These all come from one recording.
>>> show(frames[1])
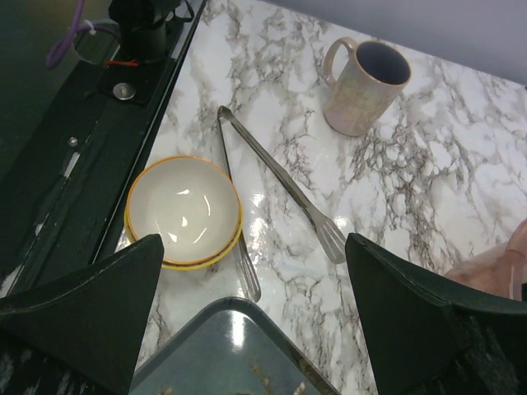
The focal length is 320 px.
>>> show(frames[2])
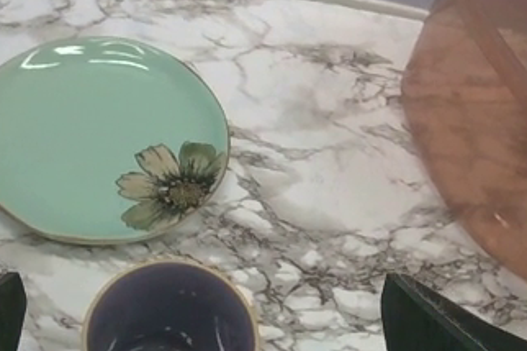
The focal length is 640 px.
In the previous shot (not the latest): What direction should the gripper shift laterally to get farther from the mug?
left
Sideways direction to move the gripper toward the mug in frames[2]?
left
